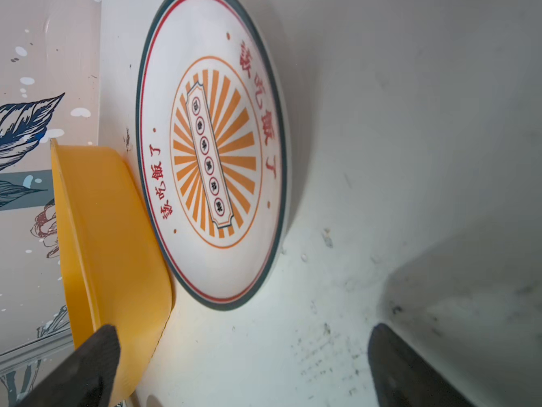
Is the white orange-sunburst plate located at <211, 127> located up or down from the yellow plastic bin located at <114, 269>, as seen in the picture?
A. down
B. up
B.
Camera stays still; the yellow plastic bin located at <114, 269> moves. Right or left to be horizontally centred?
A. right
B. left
A.
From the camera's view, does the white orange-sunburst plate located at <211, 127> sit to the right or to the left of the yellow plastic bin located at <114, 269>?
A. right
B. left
A.
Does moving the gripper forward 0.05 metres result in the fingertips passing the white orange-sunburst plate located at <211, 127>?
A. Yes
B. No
B.
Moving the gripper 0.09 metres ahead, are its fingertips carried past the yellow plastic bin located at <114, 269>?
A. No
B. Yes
A.
